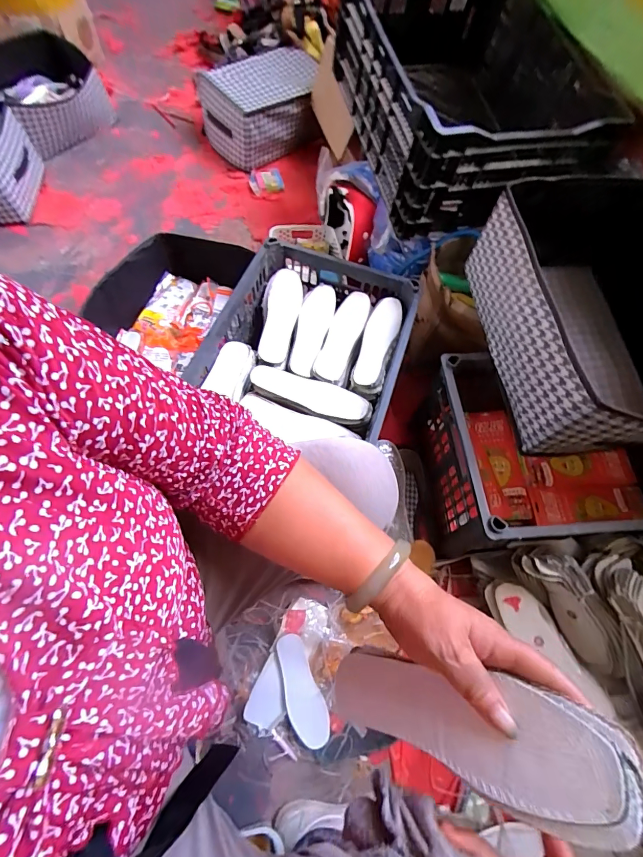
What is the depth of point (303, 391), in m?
0.754
